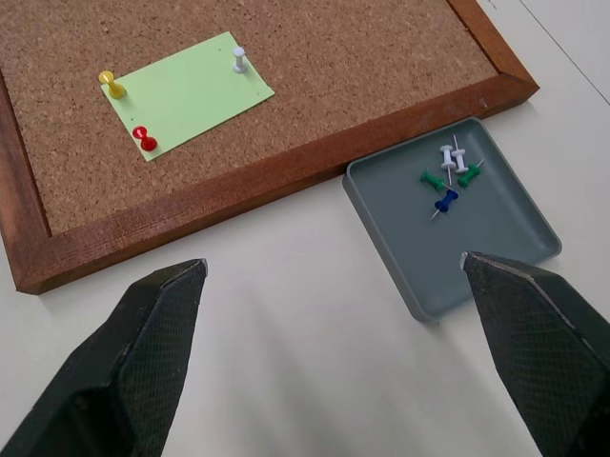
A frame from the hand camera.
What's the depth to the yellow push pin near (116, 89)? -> Roughly 18.8 cm
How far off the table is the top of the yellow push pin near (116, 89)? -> Roughly 1.6 cm
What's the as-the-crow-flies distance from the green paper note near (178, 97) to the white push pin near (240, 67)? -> Roughly 3.8 cm
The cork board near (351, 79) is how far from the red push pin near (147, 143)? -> Roughly 11.7 cm
